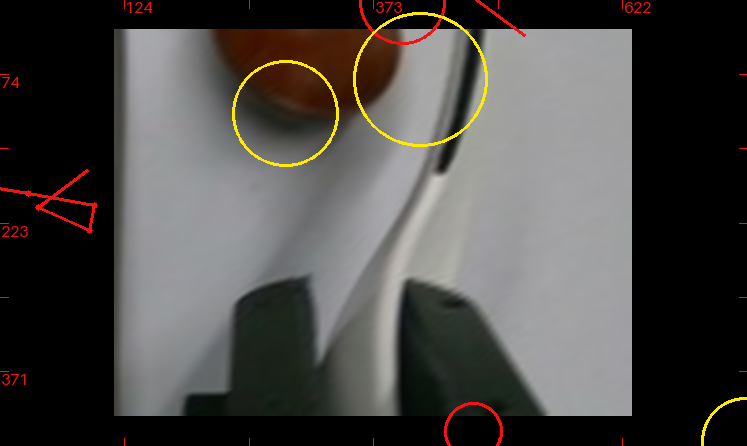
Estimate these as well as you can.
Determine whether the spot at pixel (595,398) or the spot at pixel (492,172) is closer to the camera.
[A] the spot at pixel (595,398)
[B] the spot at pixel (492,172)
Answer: A
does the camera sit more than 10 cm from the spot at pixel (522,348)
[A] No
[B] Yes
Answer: B
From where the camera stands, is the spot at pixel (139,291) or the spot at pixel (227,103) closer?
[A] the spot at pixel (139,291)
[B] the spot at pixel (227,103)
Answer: A
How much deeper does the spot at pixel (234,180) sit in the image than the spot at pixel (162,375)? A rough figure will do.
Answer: 3 cm
